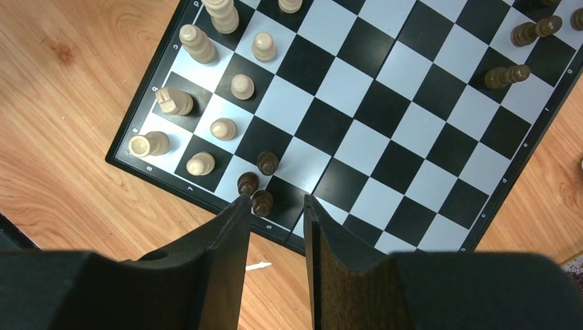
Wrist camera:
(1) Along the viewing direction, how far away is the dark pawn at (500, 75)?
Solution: 0.205 m
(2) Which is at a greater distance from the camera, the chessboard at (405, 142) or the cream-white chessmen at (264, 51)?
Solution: the chessboard
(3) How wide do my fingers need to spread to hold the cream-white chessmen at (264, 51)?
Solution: 0.015 m
